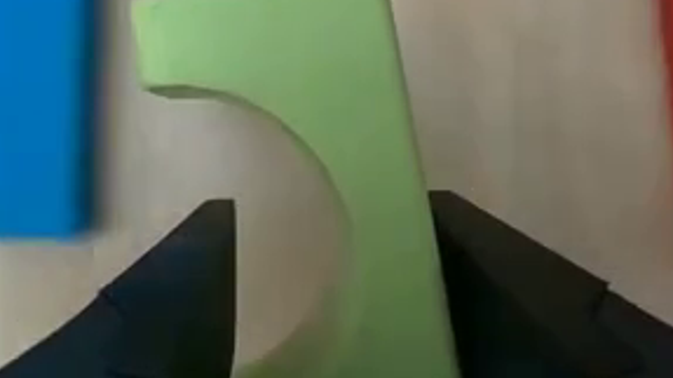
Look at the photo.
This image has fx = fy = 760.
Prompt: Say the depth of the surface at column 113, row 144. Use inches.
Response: 5.4 in

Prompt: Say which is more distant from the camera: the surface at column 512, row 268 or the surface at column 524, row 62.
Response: The surface at column 524, row 62

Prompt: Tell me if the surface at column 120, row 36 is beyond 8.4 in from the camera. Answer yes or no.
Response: No

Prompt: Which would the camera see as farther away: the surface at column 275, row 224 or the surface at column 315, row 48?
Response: The surface at column 275, row 224

